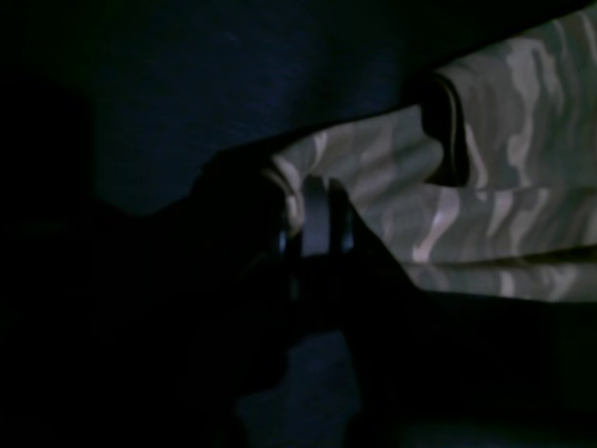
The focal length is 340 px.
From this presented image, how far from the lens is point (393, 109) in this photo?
13.8cm

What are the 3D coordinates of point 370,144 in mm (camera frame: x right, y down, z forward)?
(28, -31, 132)

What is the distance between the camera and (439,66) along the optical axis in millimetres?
148

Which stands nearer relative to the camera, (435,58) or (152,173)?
(152,173)

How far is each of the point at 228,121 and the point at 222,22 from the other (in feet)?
0.11

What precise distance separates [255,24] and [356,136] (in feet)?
0.17

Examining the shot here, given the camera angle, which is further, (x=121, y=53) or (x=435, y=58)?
(x=435, y=58)

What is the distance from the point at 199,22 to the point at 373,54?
0.07m

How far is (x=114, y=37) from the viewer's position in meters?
0.10

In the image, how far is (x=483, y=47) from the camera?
0.16 meters

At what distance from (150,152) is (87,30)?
40 millimetres

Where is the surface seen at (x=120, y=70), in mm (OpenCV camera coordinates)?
(-54, -47, 105)

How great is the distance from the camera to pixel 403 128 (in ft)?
0.45

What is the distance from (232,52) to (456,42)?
0.342 feet

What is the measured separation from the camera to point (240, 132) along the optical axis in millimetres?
116

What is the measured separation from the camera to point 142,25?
10.8cm

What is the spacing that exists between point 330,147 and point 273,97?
27 mm

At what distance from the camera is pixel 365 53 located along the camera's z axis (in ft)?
0.45

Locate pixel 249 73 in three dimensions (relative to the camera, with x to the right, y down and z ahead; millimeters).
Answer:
(-17, -53, 119)

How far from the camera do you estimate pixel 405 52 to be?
142 mm
